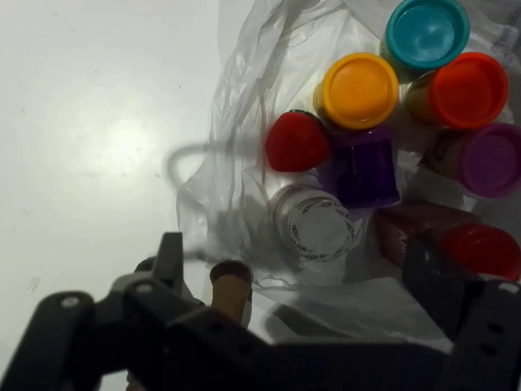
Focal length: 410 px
<question>Compare the depth of the white bottle and the purple jar at x=357, y=177. Which is farther?
a) the white bottle b) the purple jar</question>
<answer>b)</answer>
<question>With the gripper opened to 5 inches, will the purple jar at x=357, y=177 fit between the fingers?
a) Yes b) No</question>
<answer>a)</answer>
<question>Estimate the red strawberry's real width, not how big it looks in the image.
a) 3.5 inches b) 6.8 inches c) 1.8 inches</question>
<answer>c)</answer>
<question>Quick one: depth of the red strawberry?
a) 7.6 inches b) 11.7 inches c) 4.9 inches</question>
<answer>b)</answer>
<question>So how far is the purple jar at x=357, y=177 from the white bottle at x=312, y=217?
a) 1.5 inches b) 2.7 inches</question>
<answer>b)</answer>
